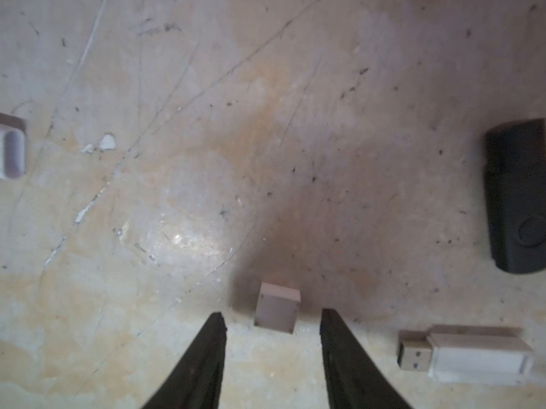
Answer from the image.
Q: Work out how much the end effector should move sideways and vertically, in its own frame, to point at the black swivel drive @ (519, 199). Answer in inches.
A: Right 3.6 inches, up 2.0 inches
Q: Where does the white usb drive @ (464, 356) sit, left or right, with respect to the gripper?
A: Right
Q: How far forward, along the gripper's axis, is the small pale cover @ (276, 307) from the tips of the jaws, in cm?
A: 0.8 centimetres
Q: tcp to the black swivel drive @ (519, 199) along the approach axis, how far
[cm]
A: 1.4 centimetres
